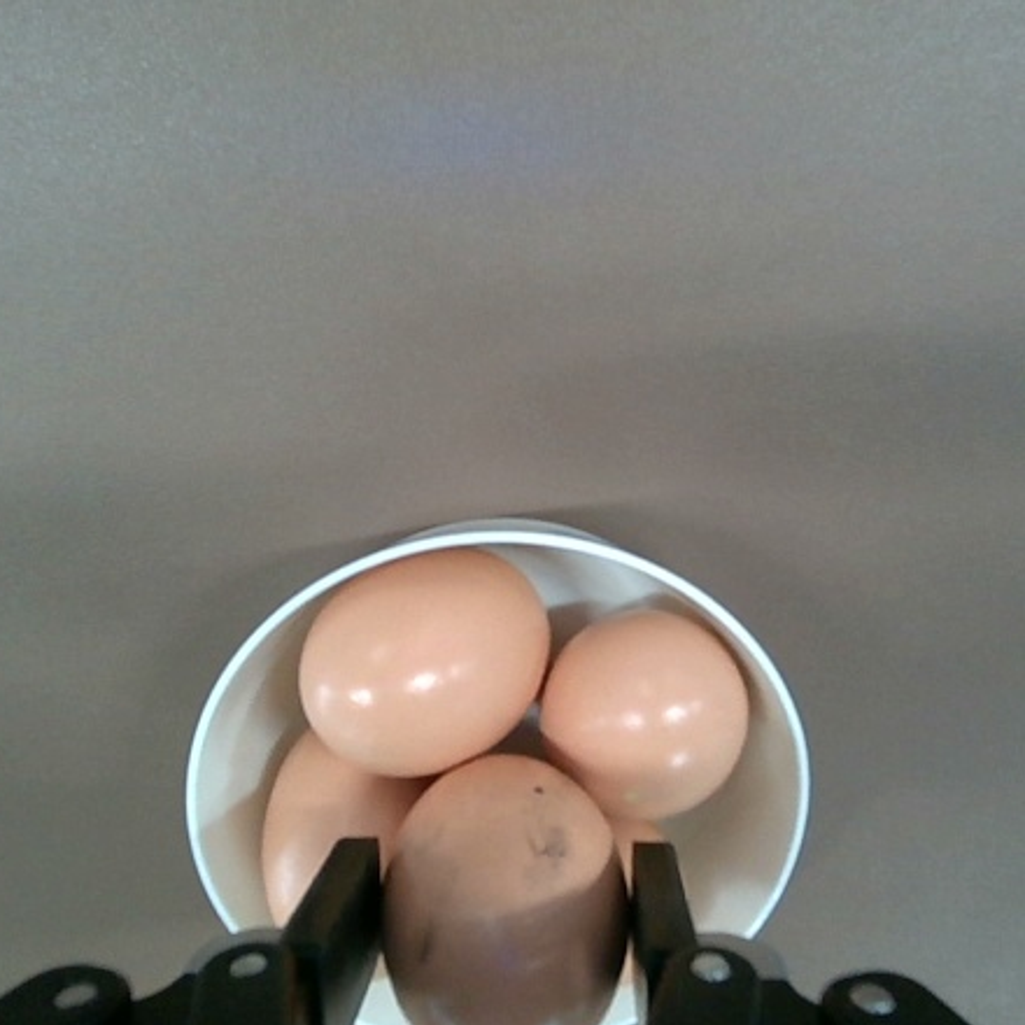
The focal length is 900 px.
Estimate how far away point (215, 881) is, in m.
0.175
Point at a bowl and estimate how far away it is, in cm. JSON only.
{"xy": [774, 804], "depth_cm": 18.6}
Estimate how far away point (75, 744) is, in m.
0.211
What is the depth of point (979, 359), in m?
0.194
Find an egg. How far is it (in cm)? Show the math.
Pixel: (506, 912)
Edge pixels: (385, 916), (623, 916)
Size in pixels = 623 - 385 = 238 px
Actual size ~ 3.8 cm
Depth = focal length * actual size / size in pixels = 900 * 3.8 / 238 = 14.4 cm
